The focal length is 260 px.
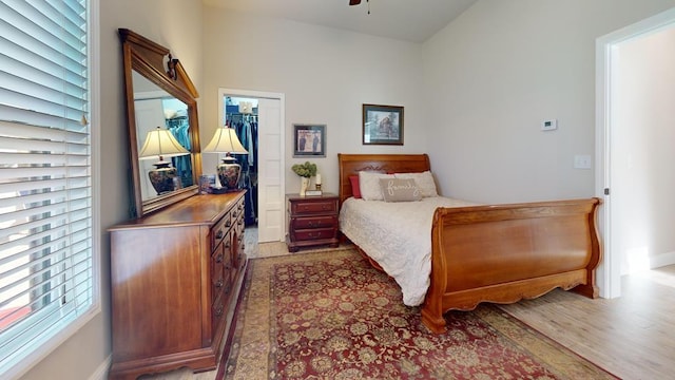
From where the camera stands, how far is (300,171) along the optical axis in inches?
146

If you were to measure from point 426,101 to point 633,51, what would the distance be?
2346 mm

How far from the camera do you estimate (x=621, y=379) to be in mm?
1383

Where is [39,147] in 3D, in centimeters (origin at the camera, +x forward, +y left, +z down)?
(102, 116, -17)

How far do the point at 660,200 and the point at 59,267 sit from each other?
4982 millimetres

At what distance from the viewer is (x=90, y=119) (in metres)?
1.26

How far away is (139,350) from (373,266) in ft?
6.72

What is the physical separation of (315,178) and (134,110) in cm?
253

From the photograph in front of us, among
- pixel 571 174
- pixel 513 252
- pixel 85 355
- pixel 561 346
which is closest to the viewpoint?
pixel 85 355

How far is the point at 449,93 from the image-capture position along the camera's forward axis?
155 inches

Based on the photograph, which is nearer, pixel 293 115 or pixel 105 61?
pixel 105 61

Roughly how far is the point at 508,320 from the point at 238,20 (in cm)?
450

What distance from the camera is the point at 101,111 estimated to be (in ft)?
4.42

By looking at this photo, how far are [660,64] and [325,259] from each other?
4.09 metres

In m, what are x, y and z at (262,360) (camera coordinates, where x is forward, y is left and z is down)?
(1.55, 0.44, 1.00)

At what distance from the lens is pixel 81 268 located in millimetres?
1233

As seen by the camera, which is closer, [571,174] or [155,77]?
[155,77]

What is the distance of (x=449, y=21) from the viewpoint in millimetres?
3826

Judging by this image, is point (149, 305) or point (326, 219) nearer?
point (149, 305)

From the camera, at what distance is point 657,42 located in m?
2.67

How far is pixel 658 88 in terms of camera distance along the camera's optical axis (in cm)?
270

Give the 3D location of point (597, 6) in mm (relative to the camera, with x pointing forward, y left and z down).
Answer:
(2203, -2169, -1527)

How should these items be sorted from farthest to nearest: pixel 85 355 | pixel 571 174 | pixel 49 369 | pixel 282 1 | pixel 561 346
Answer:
pixel 282 1 → pixel 571 174 → pixel 561 346 → pixel 85 355 → pixel 49 369
